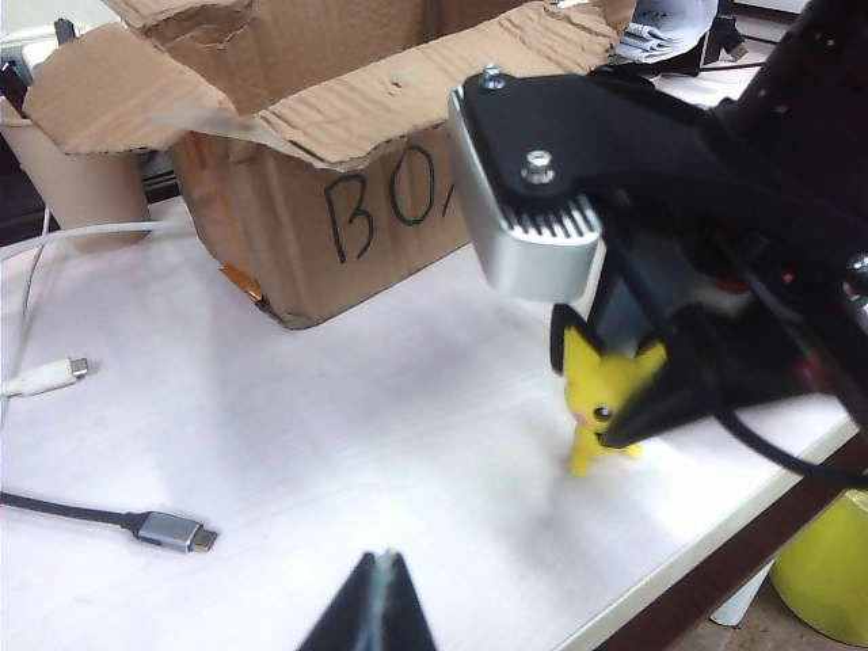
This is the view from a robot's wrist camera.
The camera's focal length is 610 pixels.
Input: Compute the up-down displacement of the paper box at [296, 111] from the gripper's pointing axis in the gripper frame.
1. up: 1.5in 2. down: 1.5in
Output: 1.
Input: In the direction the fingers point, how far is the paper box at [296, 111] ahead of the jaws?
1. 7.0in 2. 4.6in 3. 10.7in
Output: 1.
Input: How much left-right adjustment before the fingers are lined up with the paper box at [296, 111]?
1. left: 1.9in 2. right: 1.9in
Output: 1.
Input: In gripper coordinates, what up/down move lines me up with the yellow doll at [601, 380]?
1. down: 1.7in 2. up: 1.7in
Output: 1.
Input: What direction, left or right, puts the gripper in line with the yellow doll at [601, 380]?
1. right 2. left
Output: 1.
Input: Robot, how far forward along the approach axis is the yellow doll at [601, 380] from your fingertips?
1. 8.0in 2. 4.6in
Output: 2.
